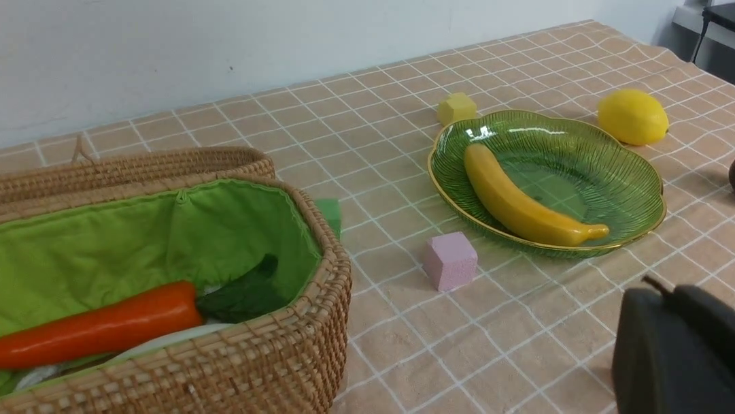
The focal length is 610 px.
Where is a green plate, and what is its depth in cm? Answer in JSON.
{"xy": [598, 176], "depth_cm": 70.6}
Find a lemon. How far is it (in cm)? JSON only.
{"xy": [633, 116], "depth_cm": 78.5}
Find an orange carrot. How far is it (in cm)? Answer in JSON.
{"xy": [94, 329], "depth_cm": 41.4}
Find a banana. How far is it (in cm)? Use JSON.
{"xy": [522, 209], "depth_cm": 60.2}
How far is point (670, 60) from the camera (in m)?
1.07
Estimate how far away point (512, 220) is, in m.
0.61
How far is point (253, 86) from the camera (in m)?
0.83
